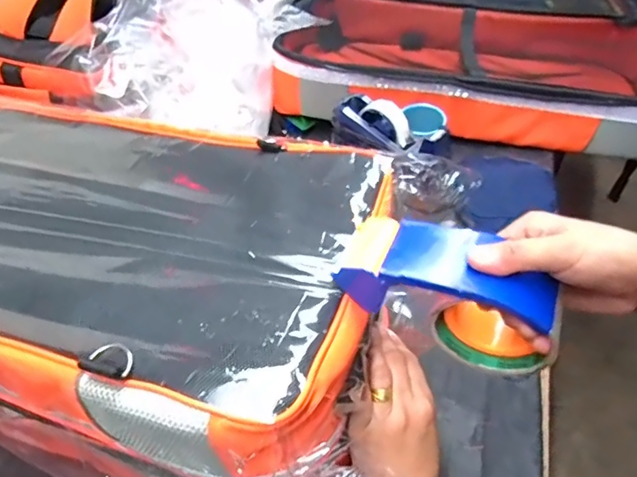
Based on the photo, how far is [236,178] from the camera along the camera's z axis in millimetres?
457

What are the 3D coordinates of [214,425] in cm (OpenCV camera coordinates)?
(-6.2, 11.1, 29.6)

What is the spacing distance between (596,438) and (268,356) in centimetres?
132.7

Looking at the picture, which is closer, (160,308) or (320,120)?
(160,308)

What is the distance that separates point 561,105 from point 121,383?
0.769 m

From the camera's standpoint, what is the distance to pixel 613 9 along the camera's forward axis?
1.151m

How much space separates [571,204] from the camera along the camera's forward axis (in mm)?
1816

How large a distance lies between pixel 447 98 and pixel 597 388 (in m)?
0.964

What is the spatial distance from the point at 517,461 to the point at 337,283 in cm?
28.8

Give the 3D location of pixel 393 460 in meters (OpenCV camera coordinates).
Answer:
(0.058, 0.171, 0.382)

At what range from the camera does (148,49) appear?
793 millimetres

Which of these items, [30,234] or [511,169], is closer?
[30,234]

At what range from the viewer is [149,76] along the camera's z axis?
31.62 inches

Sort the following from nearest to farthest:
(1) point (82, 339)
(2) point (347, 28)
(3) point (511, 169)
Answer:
(1) point (82, 339), (3) point (511, 169), (2) point (347, 28)

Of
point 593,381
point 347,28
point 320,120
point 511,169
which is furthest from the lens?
point 593,381

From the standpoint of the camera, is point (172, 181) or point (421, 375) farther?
point (172, 181)

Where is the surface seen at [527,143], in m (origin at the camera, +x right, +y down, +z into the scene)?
(0.349, -0.159, 0.829)

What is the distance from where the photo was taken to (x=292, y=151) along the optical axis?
49.1 cm

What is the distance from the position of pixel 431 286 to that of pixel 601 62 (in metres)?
0.850

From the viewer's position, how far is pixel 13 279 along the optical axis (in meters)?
0.366

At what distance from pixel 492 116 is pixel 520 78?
77mm

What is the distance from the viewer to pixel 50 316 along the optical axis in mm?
340

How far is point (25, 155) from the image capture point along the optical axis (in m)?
0.487
